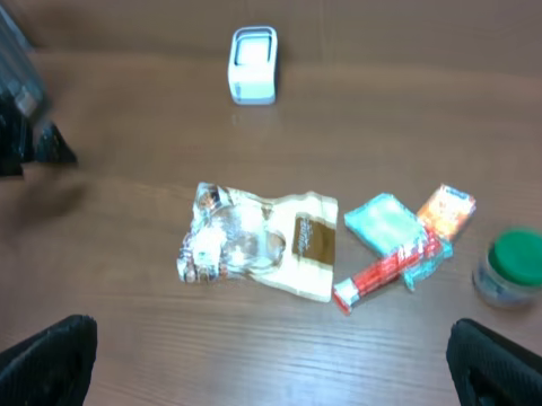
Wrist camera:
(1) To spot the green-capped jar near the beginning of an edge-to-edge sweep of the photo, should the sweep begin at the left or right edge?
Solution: right
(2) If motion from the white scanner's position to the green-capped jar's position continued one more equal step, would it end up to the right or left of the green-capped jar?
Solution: right
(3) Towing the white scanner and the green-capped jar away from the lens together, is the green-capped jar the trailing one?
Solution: yes
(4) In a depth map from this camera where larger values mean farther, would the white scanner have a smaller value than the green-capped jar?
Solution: no
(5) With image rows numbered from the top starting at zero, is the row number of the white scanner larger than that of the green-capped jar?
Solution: no
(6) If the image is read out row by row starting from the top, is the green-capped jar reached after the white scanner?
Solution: yes
